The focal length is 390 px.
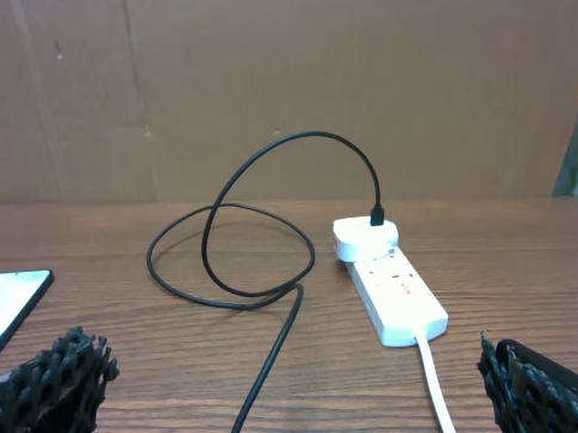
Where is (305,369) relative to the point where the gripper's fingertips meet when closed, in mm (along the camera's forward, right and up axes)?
(226, 11, -92)

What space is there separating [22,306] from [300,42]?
45.1cm

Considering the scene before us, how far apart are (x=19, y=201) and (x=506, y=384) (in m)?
0.726

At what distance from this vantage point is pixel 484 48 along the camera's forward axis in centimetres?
53.9

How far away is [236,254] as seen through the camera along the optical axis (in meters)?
0.486

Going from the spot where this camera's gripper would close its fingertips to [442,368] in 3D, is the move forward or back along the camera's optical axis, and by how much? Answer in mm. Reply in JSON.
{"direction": "forward", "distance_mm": 225}

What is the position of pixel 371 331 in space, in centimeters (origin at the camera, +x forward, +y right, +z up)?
(36.1, 7.7, -10.7)

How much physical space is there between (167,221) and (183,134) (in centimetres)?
13.4

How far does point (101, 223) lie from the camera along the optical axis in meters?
0.568

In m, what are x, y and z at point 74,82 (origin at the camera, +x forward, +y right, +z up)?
(0.552, -0.300, 0.188)

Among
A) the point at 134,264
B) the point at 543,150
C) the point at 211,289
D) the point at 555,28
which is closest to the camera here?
the point at 211,289

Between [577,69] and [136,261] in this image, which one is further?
[577,69]

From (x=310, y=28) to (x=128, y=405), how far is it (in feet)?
1.585

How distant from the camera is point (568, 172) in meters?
0.623

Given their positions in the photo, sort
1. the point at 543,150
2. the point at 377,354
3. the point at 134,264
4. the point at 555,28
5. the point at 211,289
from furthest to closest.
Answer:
the point at 543,150 > the point at 555,28 > the point at 134,264 > the point at 211,289 > the point at 377,354

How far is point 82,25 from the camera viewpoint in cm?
52.0

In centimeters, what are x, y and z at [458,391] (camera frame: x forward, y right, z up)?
(29.8, 13.2, -13.6)

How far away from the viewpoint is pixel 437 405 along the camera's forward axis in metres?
0.273

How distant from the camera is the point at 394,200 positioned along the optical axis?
0.635m

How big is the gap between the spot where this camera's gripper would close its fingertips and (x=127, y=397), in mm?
262

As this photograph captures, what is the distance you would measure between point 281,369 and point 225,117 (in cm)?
38.4

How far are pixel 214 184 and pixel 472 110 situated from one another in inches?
16.23

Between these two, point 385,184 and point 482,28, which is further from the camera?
point 385,184

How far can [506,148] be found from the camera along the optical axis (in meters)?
0.605

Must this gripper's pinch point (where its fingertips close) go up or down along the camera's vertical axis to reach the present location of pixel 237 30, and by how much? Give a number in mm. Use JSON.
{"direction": "up", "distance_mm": 285}

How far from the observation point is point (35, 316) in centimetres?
38.5
